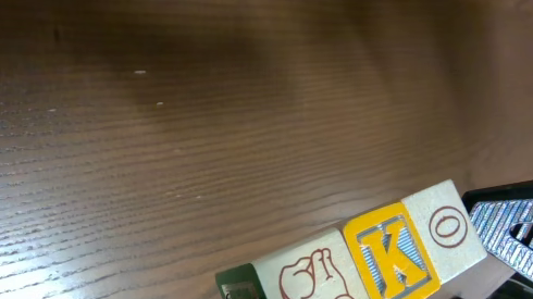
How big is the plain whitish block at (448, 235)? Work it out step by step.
Actual size ≈ 2.7 cm
Edge pixels: (426, 189), (464, 269)
Size in the image = √((464 − 426)² + (269 − 189)²) = 89 px
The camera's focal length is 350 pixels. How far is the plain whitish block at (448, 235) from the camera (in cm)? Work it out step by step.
Depth = focal length × actual size ÷ size in the image = 350 × 2.7 ÷ 89 = 10.6 cm
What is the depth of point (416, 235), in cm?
10.6
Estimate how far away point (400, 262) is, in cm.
10.1
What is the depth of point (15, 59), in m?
0.138
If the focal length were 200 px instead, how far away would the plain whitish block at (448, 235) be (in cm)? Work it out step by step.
Depth = focal length × actual size ÷ size in the image = 200 × 2.7 ÷ 89 = 6.1 cm
